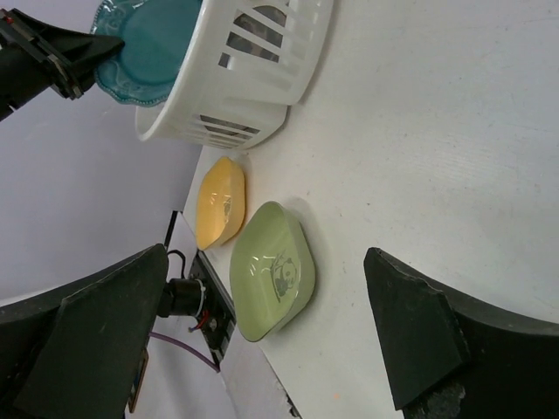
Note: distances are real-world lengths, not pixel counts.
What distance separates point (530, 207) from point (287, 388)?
0.292m

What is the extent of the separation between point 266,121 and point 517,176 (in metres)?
0.314

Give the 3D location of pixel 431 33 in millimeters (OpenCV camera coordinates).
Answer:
(132, -157, 293)

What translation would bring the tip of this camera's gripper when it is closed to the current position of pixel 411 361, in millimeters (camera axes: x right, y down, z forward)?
(44, 26, -52)

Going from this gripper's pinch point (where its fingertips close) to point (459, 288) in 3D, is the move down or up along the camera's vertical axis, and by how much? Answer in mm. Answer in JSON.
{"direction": "down", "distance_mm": 34}

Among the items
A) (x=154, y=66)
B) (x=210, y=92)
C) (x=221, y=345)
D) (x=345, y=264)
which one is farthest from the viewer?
(x=221, y=345)

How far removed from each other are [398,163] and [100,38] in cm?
40.8

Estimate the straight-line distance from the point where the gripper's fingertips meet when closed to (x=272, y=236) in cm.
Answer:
28.8

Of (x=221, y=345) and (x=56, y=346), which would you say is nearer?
(x=56, y=346)

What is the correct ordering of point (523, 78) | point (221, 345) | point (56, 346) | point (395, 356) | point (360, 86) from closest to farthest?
point (56, 346)
point (395, 356)
point (523, 78)
point (360, 86)
point (221, 345)

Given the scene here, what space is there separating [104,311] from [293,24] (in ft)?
1.276

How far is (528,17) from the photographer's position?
8.93 inches

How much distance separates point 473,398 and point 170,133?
1.499 feet

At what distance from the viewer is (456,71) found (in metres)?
0.266

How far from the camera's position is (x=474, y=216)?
0.768 feet

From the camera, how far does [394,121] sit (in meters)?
0.312

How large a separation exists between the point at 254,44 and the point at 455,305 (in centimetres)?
36.9

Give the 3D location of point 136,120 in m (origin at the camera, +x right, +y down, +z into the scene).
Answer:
(-0.252, -0.167, 0.599)

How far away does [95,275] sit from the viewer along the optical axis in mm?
105

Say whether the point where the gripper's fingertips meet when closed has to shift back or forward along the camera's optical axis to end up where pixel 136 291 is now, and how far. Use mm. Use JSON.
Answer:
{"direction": "back", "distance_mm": 31}

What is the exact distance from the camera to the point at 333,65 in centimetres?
40.8

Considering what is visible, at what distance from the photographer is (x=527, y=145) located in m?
0.214

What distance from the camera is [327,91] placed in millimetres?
410

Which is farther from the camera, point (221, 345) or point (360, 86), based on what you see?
point (221, 345)

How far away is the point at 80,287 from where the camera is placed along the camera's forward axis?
0.094m

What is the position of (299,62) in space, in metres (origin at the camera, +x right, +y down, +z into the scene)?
(0.024, -0.185, 0.414)

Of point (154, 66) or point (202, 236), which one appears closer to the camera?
point (154, 66)
